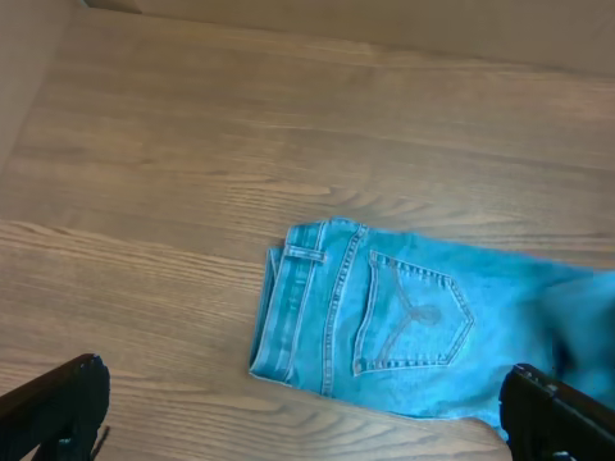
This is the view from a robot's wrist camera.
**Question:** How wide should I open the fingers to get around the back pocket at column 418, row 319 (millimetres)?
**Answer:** 127 millimetres.

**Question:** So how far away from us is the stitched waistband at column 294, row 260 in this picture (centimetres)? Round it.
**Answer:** 54 centimetres.

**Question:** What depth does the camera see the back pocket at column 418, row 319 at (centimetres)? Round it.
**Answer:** 51 centimetres.

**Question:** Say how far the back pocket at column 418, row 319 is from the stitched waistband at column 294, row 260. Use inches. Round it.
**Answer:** 7 inches.

